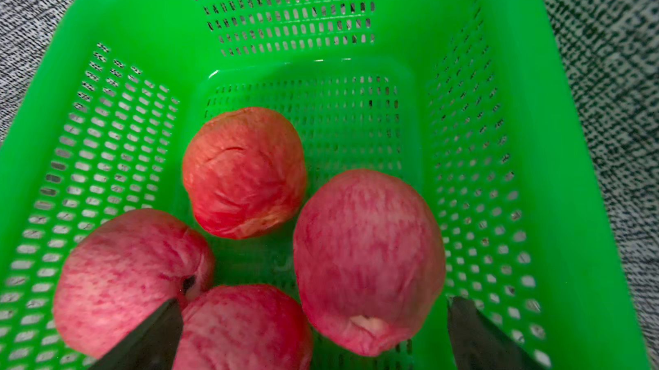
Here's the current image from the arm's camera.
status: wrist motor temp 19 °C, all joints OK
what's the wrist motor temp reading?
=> 19 °C
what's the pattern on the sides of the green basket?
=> rows of small holes
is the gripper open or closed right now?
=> The gripper is open, with its two dark fingertips well apart.
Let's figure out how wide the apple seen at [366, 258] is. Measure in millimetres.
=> Close to 69 mm.
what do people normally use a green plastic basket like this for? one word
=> Storage
